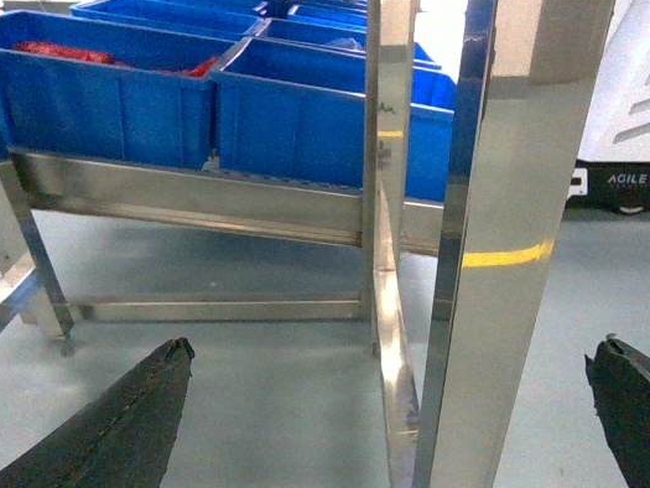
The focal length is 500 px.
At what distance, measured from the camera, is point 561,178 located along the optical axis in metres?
0.181

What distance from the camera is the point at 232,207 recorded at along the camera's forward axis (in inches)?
34.67

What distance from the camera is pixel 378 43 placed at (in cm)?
65.1

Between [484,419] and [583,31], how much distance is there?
185 millimetres

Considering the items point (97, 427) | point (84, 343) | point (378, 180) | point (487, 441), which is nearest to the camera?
point (97, 427)

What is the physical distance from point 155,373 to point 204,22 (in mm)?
1519

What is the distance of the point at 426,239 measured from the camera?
88.9cm

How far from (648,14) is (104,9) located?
1366 mm

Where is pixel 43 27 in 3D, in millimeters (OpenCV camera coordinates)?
(-607, -468, 1081)

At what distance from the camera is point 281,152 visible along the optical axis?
2.882ft

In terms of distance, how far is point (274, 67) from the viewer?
3.654 ft

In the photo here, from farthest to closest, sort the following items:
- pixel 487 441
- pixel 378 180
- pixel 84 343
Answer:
pixel 84 343, pixel 378 180, pixel 487 441

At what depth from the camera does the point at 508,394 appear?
241 mm

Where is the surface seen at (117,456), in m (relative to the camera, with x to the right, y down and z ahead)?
(-0.033, 0.033, 0.078)

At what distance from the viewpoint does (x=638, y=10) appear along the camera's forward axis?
1155 mm

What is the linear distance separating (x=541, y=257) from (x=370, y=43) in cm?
56.0

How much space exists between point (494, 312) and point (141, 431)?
0.544ft

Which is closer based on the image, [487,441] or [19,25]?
[487,441]

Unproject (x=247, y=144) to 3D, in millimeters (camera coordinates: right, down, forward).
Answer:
(-136, -174, 868)

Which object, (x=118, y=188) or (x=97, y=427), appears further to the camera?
(x=118, y=188)

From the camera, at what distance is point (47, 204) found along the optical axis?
0.882 m

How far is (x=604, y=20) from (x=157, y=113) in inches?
31.02

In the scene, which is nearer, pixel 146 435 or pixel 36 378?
pixel 146 435
